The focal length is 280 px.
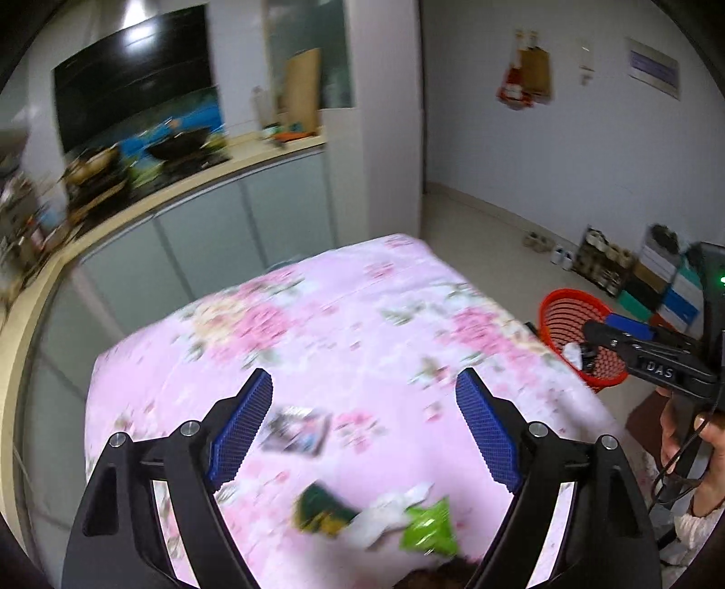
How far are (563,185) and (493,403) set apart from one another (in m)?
2.10

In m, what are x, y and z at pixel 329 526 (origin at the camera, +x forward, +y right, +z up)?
(0.175, -0.027, -0.188)

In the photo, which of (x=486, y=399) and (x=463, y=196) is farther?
(x=463, y=196)

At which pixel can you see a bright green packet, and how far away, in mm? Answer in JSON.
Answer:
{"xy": [431, 528], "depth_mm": 171}

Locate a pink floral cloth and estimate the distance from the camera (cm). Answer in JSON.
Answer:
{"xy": [345, 326], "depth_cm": 37.4}

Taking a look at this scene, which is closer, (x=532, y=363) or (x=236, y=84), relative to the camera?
(x=532, y=363)

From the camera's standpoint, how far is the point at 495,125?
63.56 inches

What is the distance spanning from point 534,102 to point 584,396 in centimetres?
199.6

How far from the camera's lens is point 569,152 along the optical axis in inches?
50.24

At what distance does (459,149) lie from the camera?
78.94 inches

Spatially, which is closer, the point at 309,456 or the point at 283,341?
the point at 309,456

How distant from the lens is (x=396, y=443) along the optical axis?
0.840ft

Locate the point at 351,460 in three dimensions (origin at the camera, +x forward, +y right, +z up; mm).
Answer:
(246, -10, -158)

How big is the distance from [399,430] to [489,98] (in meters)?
2.24

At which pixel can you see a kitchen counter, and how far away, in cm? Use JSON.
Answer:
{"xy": [190, 181], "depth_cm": 81.0}

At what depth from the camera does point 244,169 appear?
926 millimetres

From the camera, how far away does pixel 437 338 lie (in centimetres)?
34.9

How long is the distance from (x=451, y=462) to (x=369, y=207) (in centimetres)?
99.6

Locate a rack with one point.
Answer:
[603, 260]

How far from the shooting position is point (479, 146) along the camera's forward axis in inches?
72.41

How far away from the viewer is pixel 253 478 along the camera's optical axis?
228 mm

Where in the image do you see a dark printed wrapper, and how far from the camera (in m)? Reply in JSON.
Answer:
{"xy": [297, 430], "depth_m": 0.238}

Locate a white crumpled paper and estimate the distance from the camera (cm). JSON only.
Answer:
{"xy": [385, 512], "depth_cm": 17.9}
